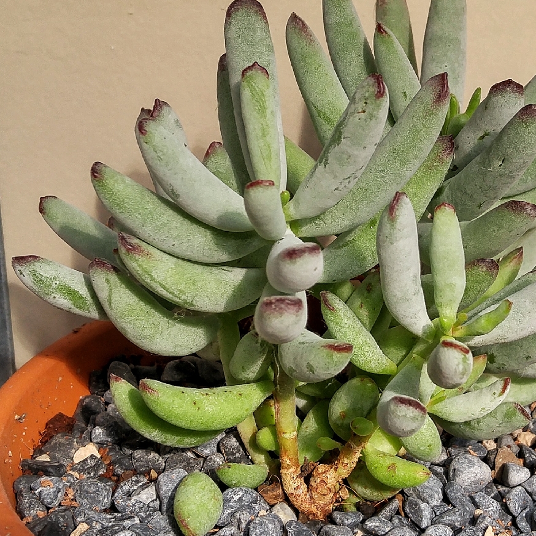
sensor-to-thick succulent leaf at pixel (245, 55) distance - 27.9 centimeters
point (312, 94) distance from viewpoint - 30.0 centimeters
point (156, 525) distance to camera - 30.7 centimeters
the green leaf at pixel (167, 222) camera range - 27.1 centimeters
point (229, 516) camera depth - 31.2 centimeters
